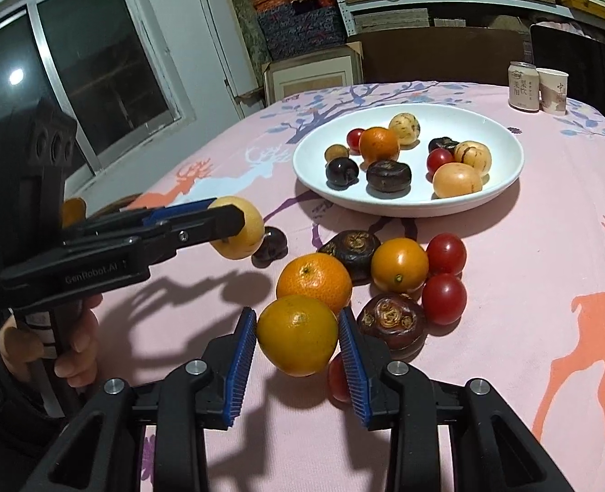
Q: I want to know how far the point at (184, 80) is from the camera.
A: 1213 millimetres
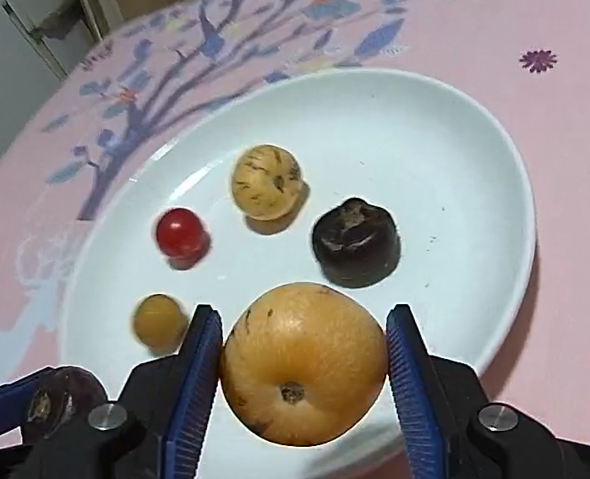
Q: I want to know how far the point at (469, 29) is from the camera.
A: 349 millimetres
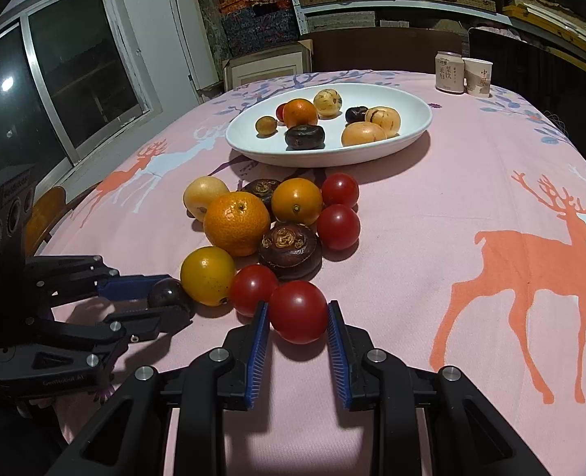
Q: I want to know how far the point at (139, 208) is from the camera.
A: 277 millimetres
